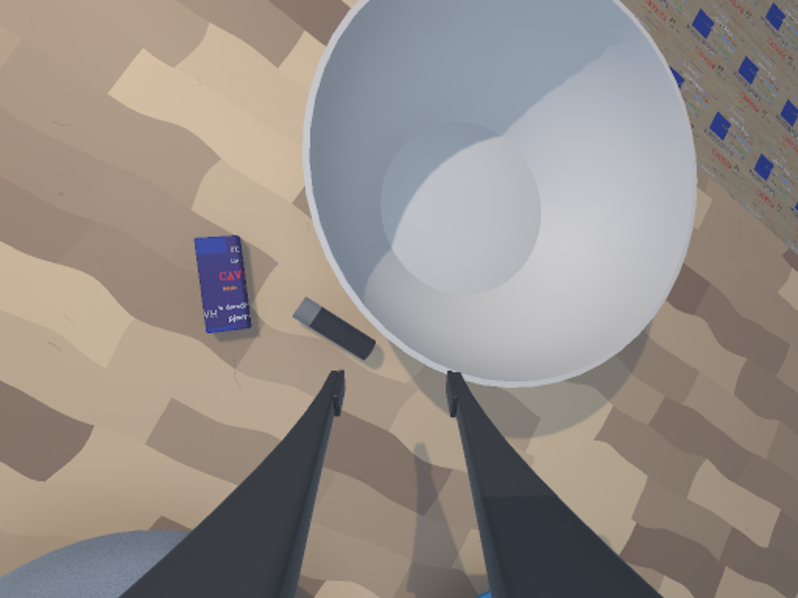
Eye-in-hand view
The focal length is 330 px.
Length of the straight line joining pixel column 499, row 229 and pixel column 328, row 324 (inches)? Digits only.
5.2
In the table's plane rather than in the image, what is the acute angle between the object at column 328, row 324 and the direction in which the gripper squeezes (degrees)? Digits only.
33
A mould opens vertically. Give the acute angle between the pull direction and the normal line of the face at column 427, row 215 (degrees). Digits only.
0
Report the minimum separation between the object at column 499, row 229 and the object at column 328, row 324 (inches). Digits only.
1.0
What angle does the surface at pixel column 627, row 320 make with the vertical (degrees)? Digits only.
6
